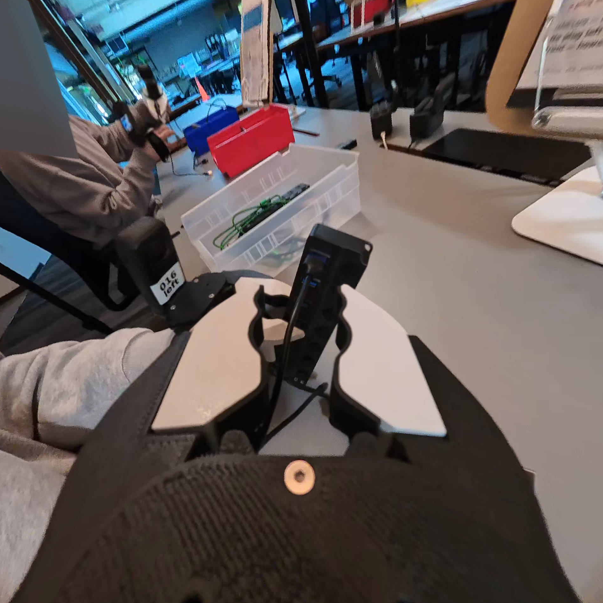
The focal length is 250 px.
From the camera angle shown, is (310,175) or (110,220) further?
(110,220)

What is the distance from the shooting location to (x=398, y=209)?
0.441 meters

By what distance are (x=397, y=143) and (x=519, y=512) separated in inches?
27.75

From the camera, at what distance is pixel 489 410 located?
22.3 cm

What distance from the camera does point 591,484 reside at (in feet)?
0.580

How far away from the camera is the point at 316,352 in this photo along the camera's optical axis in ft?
0.778

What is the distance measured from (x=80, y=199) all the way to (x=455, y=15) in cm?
216.8

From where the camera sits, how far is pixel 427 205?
42.2 cm

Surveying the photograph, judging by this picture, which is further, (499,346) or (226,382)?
(499,346)

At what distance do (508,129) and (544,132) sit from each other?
0.111 feet

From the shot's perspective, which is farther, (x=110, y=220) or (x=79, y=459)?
(x=110, y=220)

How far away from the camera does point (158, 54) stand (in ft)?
16.134

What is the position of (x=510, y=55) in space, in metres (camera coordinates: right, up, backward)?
(0.200, 0.235, -0.243)

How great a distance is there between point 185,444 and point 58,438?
40.0cm

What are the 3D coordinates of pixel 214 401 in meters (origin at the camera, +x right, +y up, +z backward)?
(-0.023, -0.027, -0.069)

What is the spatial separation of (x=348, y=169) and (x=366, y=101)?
134.30 inches

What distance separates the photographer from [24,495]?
0.764 feet

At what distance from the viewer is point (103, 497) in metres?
0.050

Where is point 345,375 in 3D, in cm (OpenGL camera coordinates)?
(1.4, -2.3, -7.8)

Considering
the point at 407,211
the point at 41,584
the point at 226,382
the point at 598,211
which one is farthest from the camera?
the point at 407,211

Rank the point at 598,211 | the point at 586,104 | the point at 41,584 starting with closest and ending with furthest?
the point at 41,584, the point at 586,104, the point at 598,211

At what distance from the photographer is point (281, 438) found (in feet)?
0.883

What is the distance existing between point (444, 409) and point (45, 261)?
5.136m
